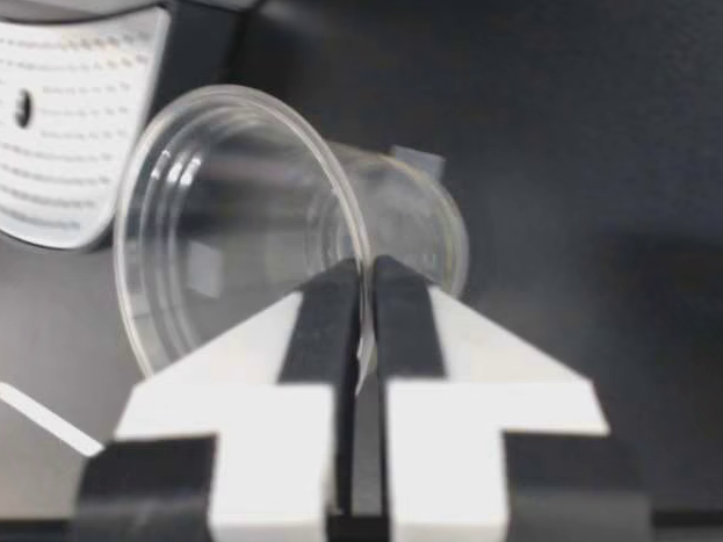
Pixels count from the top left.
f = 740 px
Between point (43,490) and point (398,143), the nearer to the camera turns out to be point (398,143).
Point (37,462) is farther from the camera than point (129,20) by 11.3 centimetres.
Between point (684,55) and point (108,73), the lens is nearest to point (684,55).
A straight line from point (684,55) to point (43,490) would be 35.6 centimetres long.
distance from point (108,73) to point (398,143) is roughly 12.0 centimetres
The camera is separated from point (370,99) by 24.7 centimetres.
